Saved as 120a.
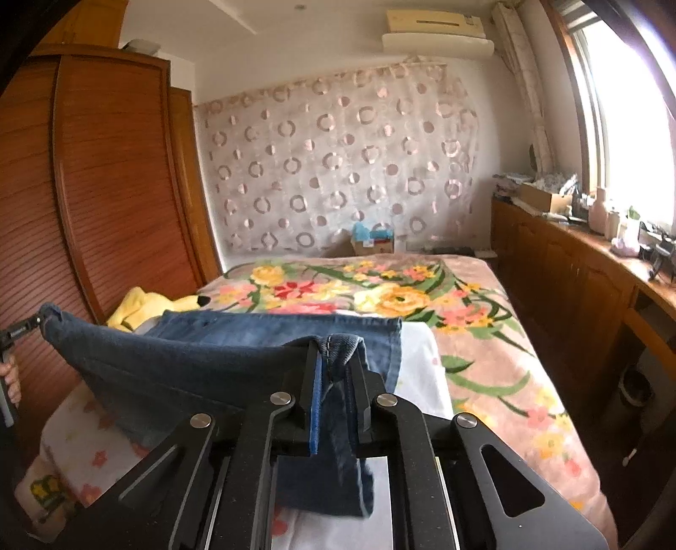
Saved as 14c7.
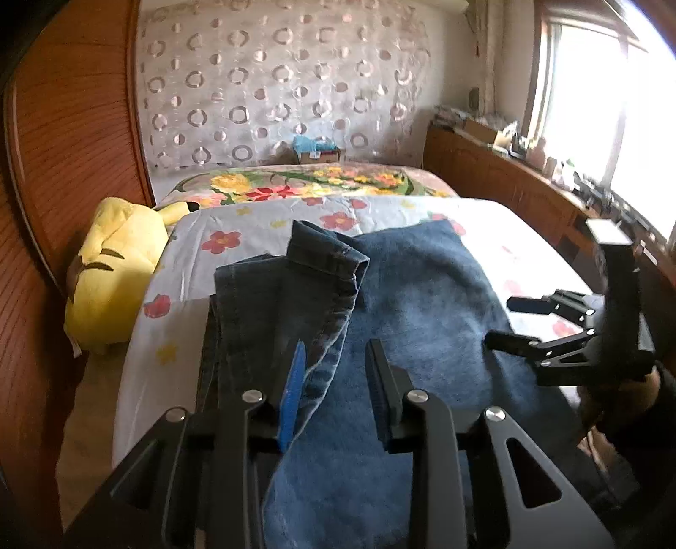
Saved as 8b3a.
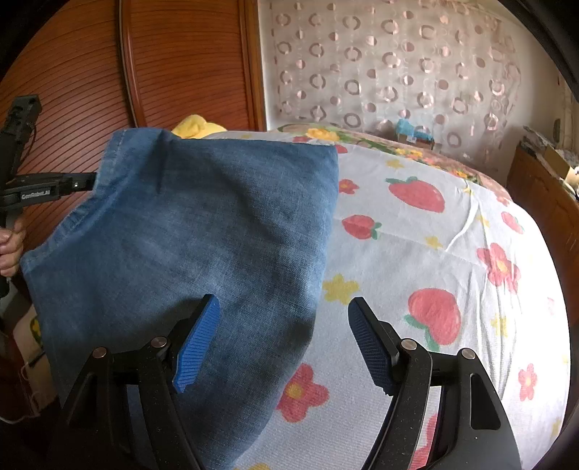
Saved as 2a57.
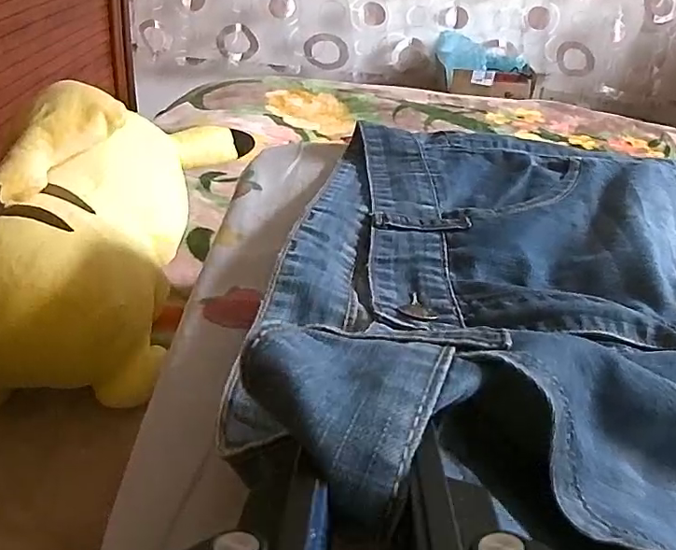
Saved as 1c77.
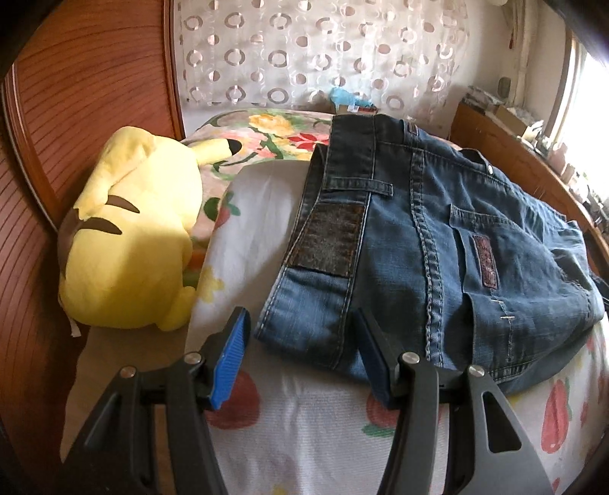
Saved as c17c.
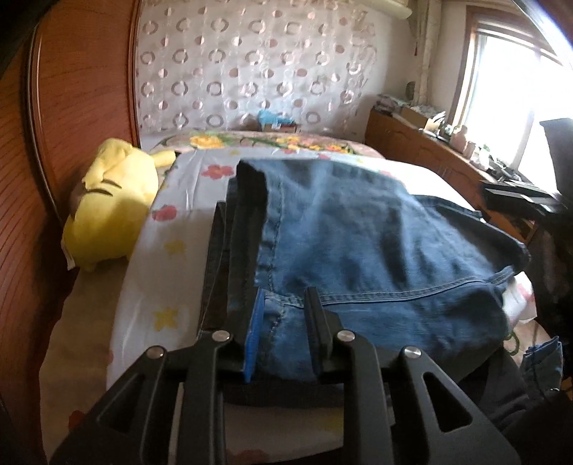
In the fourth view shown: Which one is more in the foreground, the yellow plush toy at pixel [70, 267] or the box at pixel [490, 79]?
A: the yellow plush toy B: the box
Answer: A
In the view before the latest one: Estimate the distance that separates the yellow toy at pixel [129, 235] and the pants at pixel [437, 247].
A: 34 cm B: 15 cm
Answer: A
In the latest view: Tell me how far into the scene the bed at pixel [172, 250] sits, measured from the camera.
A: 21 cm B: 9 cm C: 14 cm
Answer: A
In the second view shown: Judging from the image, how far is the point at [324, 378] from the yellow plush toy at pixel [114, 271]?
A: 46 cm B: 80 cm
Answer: A
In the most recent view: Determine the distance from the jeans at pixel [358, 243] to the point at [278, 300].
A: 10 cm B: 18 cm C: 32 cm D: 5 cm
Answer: A
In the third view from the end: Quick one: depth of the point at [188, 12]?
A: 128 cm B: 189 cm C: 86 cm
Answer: B
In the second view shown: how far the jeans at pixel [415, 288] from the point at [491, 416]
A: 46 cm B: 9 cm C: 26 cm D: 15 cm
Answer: D
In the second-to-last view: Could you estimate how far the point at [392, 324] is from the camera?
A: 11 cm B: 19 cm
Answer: A
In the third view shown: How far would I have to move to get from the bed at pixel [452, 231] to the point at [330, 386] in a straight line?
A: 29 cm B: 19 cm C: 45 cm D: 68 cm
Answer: B
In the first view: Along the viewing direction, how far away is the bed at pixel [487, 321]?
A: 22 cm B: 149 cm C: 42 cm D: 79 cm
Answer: D
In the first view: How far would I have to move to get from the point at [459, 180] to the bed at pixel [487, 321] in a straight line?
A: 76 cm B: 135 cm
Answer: B
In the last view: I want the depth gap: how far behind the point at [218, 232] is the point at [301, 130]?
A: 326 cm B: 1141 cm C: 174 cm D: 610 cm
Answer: C
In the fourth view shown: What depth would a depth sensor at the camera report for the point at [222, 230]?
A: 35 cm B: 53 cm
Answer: A
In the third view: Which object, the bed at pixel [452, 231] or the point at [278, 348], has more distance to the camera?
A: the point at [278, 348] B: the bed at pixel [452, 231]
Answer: B
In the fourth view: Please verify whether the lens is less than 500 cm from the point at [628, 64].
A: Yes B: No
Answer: A
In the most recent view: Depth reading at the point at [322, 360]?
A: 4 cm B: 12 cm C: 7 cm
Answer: C
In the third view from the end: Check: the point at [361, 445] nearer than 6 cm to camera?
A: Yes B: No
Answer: B
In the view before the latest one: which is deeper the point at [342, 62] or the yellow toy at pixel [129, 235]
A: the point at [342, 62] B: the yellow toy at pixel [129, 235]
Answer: A
